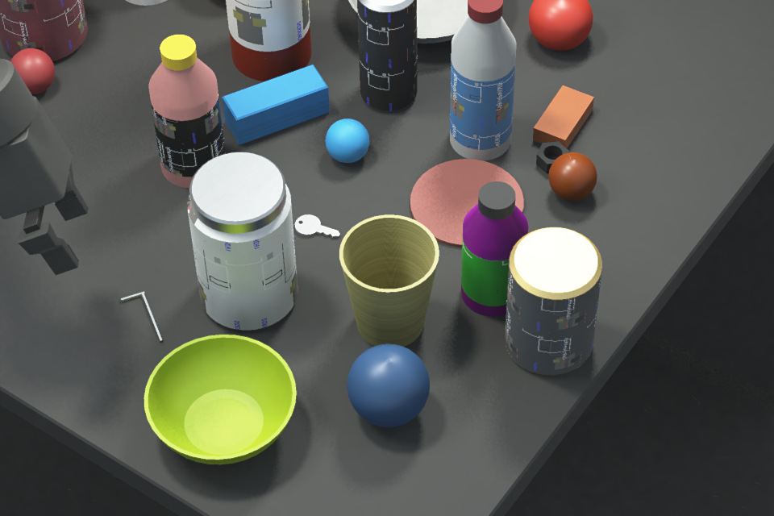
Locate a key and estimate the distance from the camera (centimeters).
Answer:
(313, 227), 170.8 centimeters

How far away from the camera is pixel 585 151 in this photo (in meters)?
1.765

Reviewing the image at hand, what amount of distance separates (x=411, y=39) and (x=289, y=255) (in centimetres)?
25.9

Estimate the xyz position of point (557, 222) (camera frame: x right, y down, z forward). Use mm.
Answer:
(150, -31, 1713)

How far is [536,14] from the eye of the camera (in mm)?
1817

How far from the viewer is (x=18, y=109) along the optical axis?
4.752ft

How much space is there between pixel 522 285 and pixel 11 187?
403 millimetres

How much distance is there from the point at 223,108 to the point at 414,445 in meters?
0.396

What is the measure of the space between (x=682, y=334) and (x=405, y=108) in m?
0.783

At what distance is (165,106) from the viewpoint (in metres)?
1.666

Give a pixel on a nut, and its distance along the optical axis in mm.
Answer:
(548, 151), 1758 mm

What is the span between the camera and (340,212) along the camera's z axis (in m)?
1.724

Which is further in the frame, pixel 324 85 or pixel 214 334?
pixel 324 85

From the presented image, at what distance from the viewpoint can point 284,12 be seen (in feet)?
5.783

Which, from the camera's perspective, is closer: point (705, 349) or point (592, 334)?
point (592, 334)

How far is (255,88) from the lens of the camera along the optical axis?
5.812 feet

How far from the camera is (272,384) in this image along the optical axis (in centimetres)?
158.3

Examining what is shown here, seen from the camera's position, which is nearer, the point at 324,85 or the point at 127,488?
the point at 324,85

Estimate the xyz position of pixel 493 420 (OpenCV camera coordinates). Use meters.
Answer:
(0.086, 0.132, 1.581)
